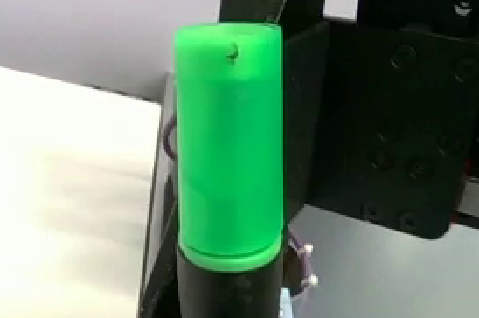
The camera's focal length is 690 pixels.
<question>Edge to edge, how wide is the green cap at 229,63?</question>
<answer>approximately 1.5 centimetres</answer>
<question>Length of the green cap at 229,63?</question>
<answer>approximately 3.4 centimetres</answer>
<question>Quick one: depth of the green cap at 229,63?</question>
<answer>approximately 8.9 centimetres</answer>
